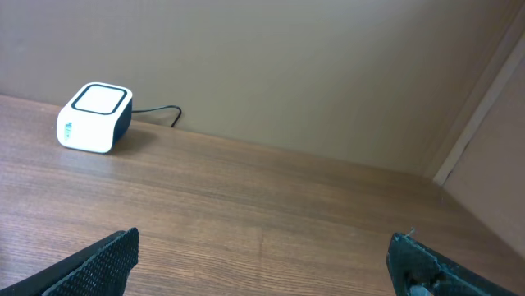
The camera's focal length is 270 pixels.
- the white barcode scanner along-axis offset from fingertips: 35 cm
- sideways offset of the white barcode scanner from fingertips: 28 cm left
